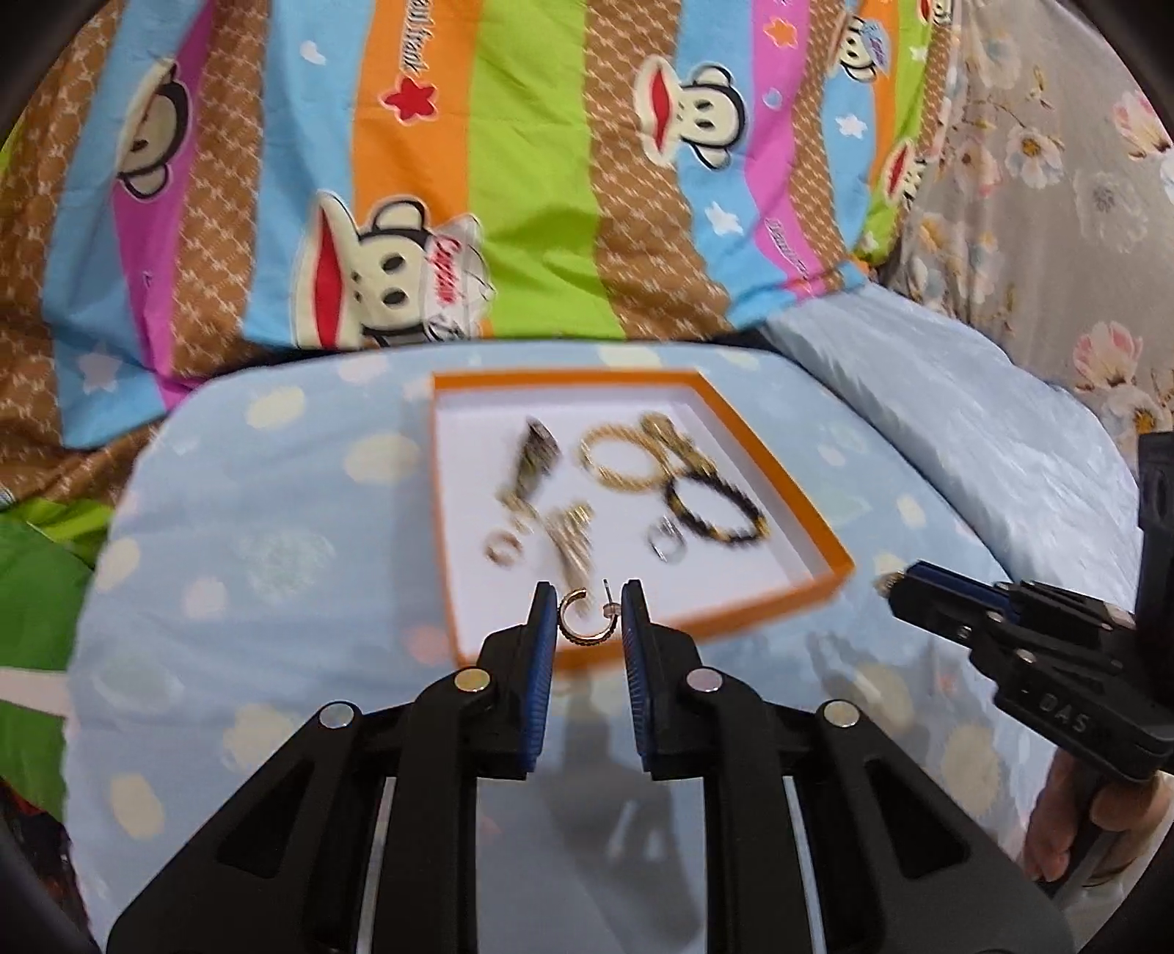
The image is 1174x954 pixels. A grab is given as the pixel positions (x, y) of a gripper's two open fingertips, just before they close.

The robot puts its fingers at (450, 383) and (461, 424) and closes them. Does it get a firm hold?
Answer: No

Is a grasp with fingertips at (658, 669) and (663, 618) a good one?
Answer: Yes

